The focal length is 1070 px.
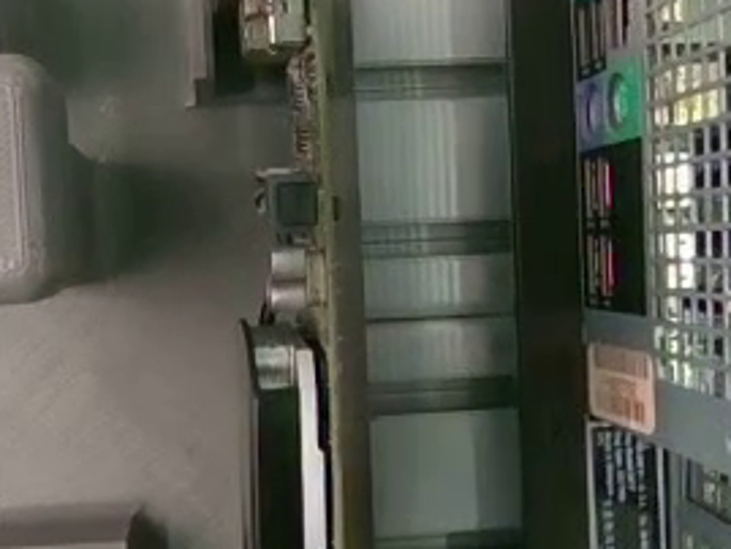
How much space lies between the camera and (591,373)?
0.257 meters

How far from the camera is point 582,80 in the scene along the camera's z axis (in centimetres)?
25.6

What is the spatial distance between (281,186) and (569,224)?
9.1 centimetres

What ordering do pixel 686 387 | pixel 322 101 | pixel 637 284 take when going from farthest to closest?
1. pixel 637 284
2. pixel 686 387
3. pixel 322 101

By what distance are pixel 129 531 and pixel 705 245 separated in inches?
5.56

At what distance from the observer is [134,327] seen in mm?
259

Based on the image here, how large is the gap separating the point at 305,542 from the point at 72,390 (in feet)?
0.305

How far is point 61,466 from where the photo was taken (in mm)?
257

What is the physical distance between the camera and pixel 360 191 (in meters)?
0.266

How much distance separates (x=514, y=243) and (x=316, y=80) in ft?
0.301

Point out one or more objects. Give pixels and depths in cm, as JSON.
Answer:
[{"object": "gpu", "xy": [294, 539], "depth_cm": 18.9}]

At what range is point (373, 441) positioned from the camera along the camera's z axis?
10.78 inches

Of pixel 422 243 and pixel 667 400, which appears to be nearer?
pixel 667 400

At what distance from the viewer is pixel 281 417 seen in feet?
0.620

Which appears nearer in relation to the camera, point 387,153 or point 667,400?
point 667,400

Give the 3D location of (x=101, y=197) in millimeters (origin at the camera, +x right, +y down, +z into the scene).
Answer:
(-64, -19, 257)

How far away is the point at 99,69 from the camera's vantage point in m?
0.256

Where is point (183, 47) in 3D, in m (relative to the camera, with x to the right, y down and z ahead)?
(-0.044, -0.055, 0.258)
